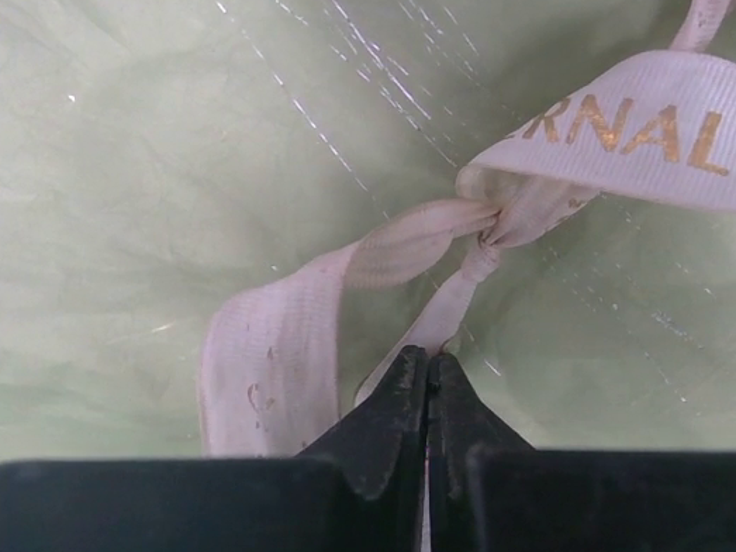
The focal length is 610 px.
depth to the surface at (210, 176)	13.2 centimetres.
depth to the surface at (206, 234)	13.8 centimetres.
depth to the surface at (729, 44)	10.4 centimetres.
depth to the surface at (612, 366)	13.3 centimetres.
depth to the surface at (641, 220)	11.9 centimetres.
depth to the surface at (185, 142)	13.1 centimetres.
